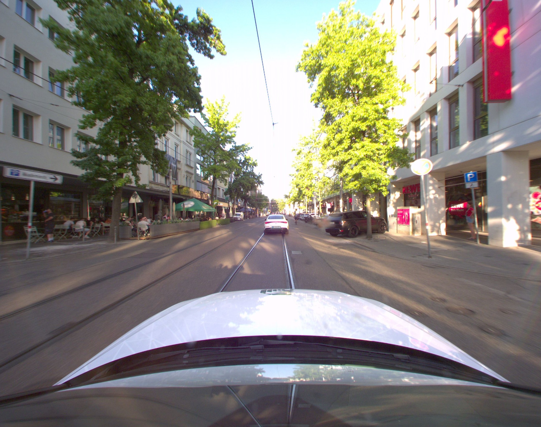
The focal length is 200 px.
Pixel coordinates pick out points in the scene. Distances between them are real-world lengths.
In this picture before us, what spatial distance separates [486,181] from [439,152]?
10.7 ft

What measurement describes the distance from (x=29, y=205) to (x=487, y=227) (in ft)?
88.1

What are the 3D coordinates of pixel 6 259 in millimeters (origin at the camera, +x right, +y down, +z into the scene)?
(-9598, 1672, 7246)

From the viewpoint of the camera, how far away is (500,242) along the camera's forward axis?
8.17m

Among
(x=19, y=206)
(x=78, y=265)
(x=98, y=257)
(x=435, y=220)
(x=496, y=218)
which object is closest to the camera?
(x=78, y=265)

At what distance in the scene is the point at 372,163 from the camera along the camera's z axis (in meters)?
11.9

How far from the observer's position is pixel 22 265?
6551mm

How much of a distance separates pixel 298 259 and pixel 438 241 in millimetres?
7910

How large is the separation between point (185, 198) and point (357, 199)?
2070cm

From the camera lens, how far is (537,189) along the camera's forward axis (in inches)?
388

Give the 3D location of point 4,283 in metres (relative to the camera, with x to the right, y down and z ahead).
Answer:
(-6.23, 1.63, 4.67)

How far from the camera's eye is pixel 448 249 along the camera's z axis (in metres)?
8.08

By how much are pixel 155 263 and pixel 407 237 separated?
505 inches

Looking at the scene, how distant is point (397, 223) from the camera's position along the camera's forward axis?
14159 millimetres

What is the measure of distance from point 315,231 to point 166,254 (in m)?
12.5

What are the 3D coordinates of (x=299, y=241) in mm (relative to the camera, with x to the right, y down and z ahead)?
(1362, 1573, 11038)

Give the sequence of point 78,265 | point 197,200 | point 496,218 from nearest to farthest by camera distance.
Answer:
1. point 78,265
2. point 496,218
3. point 197,200

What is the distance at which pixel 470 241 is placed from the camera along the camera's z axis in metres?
9.51

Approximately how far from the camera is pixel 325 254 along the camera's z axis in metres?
7.67

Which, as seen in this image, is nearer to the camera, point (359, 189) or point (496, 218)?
point (496, 218)

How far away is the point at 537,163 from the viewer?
32.3ft

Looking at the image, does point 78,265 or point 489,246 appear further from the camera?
point 489,246

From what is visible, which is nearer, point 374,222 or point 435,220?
point 435,220
